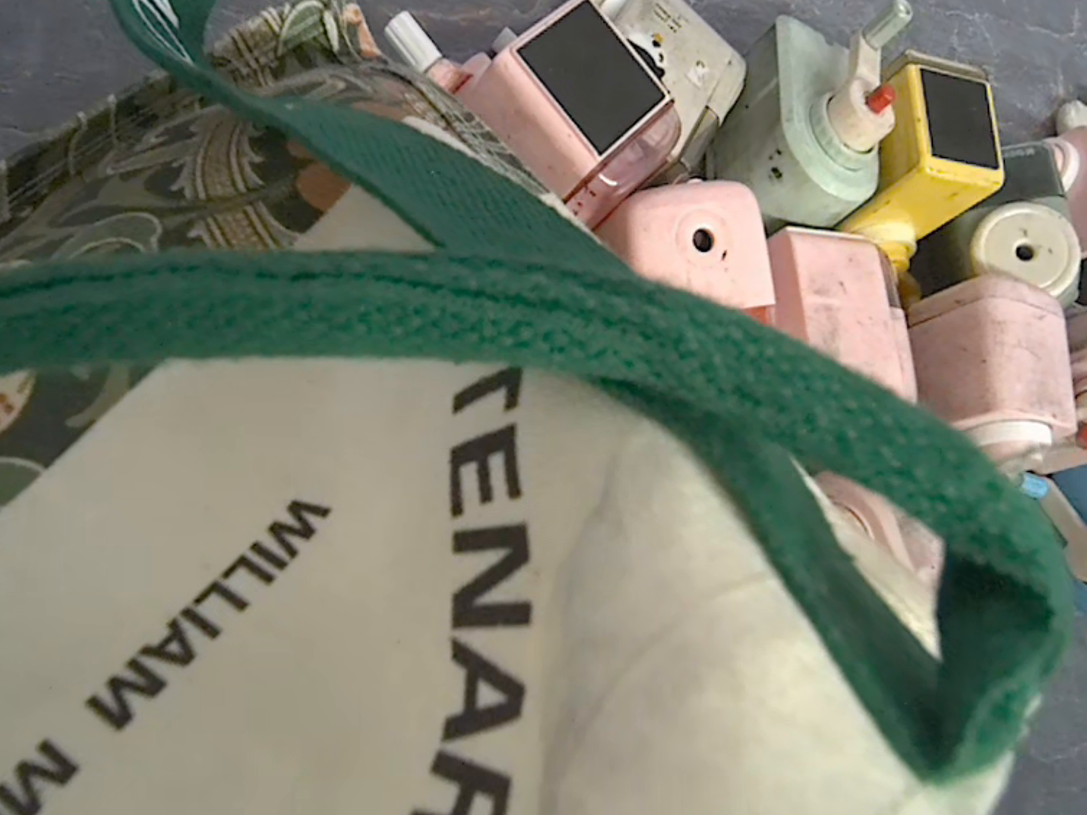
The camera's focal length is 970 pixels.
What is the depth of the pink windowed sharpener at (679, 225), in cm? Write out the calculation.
Real span ≈ 5.3 cm
Edges: (623, 205), (769, 258)
Span in the image = √((769 − 623)² + (258 − 205)²) = 155 px
Depth = focal length × real span / span in the image = 970 × 5.3 / 155 = 33.2 cm
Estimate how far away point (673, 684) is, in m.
0.088
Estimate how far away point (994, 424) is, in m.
0.381
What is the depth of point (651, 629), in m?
0.092
